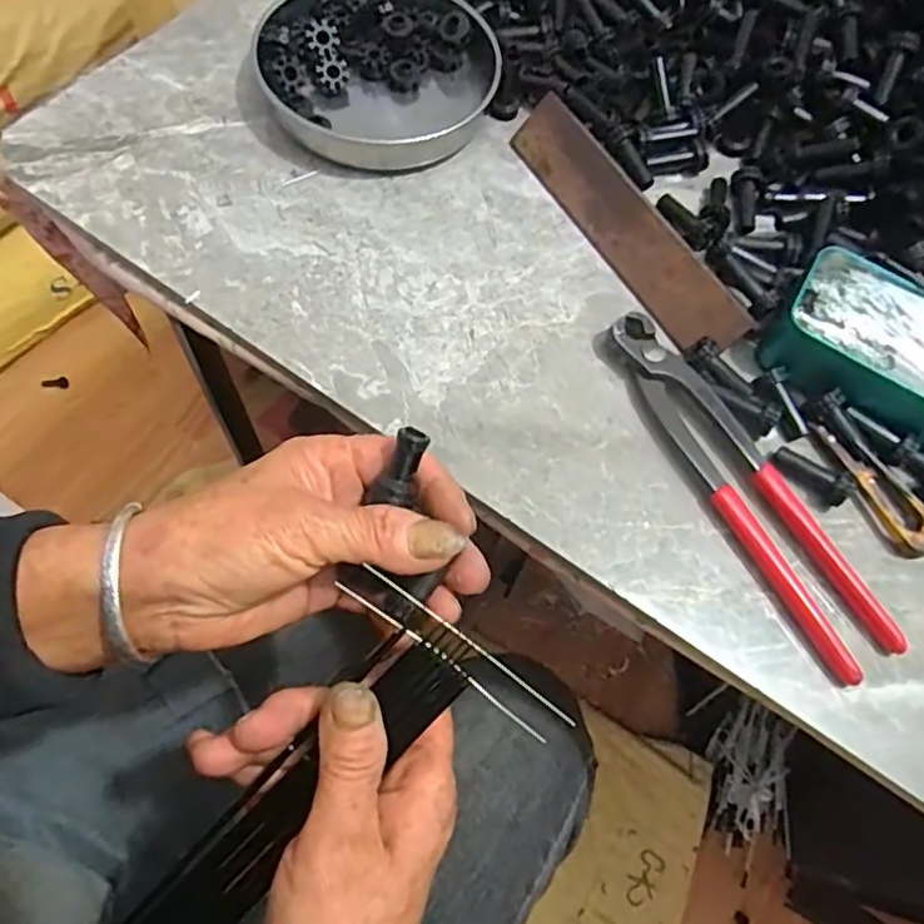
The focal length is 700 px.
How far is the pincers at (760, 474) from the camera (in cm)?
33.9
